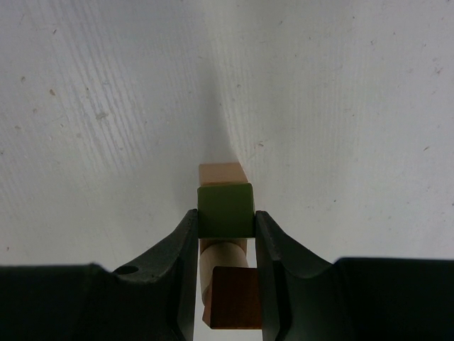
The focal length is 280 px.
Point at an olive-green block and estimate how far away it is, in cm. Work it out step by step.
Location: (225, 206)
Opposite edges: (224, 182), (226, 238)
Size in pixels = sqrt((226 - 224)**2 + (238 - 182)**2) = 56 px
Physical size ~ 2.8 cm
Depth = focal length * physical size / size in pixels = 280 * 2.8 / 56 = 14.0 cm
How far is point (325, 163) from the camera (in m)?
0.205
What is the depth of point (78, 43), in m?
0.153
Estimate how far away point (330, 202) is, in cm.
22.1
